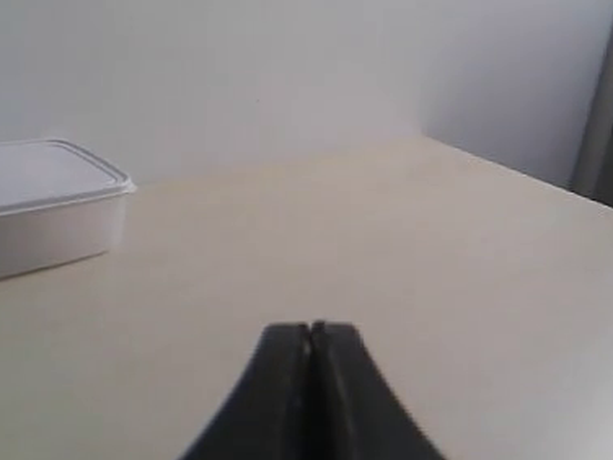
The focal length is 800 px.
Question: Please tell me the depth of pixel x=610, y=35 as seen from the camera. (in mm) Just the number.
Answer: 1447

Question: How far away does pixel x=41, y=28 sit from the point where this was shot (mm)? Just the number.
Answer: 686

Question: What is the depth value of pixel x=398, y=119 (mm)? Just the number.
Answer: 1102

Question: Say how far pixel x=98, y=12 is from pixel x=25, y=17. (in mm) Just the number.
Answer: 69

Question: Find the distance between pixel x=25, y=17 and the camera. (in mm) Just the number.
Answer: 672

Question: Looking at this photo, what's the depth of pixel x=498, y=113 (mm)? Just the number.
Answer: 1282

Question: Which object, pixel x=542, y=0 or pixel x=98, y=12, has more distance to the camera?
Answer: pixel x=542, y=0

